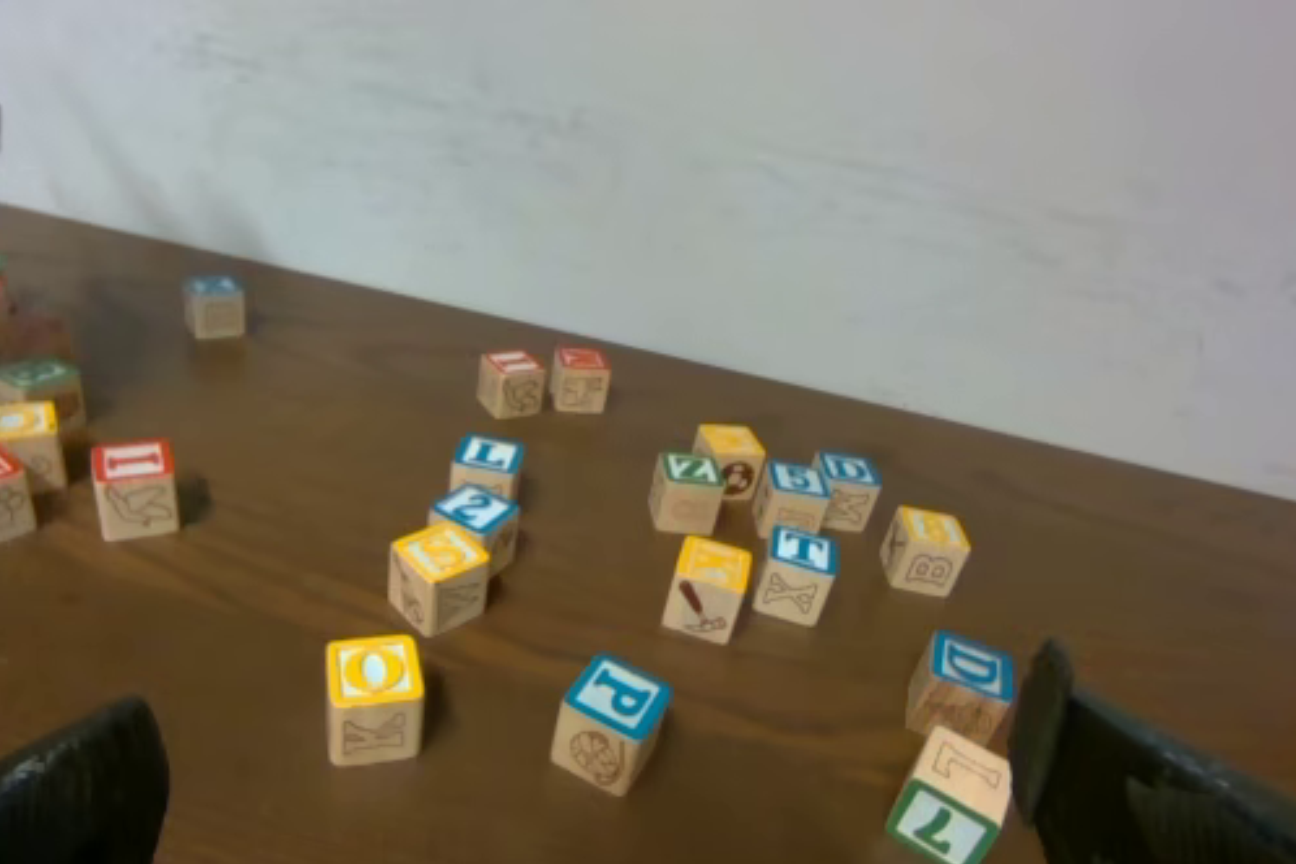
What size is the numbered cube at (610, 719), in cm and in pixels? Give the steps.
Real size ≈ 4.1 cm
Endpoints: (582, 776), (635, 669)
Size in the image = √((635 - 582)² + (776 - 669)²) = 119 px
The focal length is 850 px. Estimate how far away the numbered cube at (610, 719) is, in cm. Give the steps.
Depth = focal length × real size / size in the image = 850 × 4.1 / 119 = 29.3 cm
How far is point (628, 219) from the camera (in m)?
0.582
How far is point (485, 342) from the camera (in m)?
0.589
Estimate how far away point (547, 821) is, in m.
0.276
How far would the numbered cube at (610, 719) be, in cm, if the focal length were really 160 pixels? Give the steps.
Depth = focal length × real size / size in the image = 160 × 4.1 / 119 = 5.5 cm
